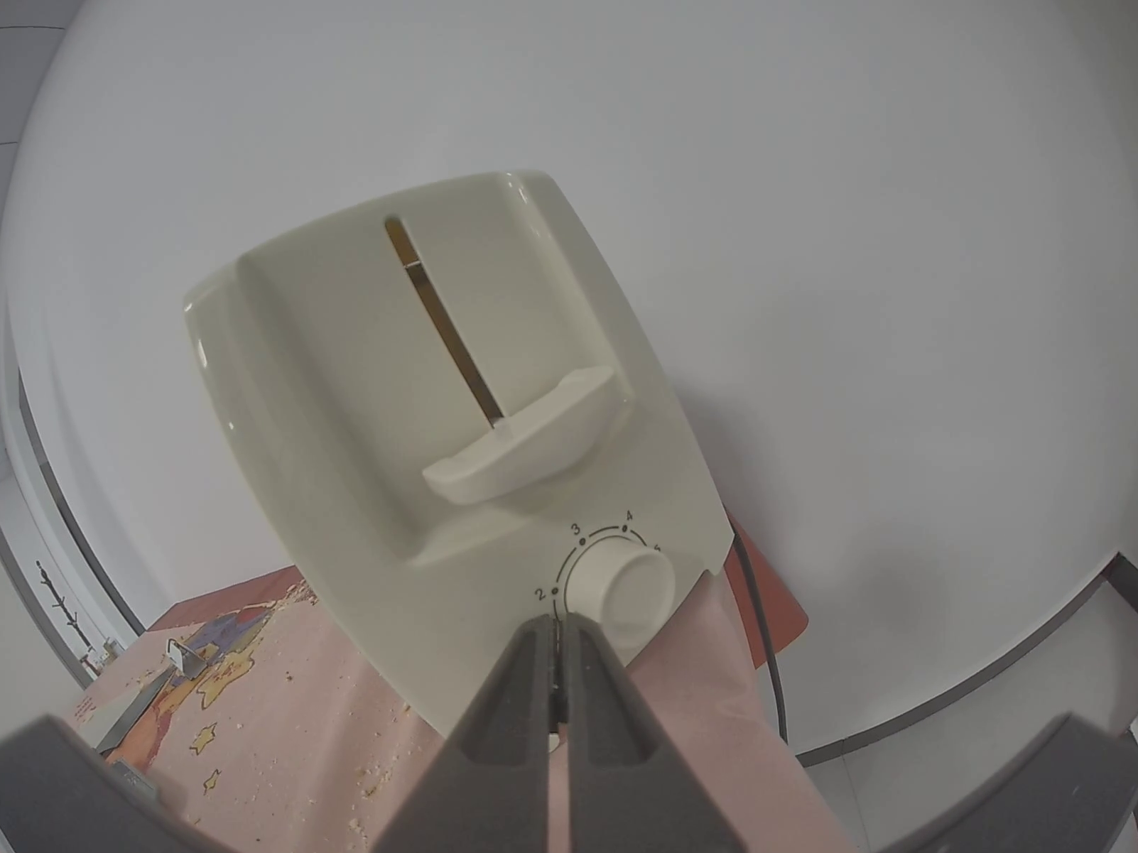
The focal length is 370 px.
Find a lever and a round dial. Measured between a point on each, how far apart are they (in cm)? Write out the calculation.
Lever: at (526, 432), depth ≈ 7.8 cm
Round dial: at (620, 589), depth ≈ 8.9 cm
Difference in the image plane ≈ 4.6 cm
Depth difference = 8.9 - 7.8 = 1.1 cm
Distance = √(difference in the image plane² + depth difference²) = √(4.6² + 1.1²) = 4.7 cm
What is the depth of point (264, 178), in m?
0.254
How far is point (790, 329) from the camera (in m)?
0.240
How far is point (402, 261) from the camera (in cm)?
8.4
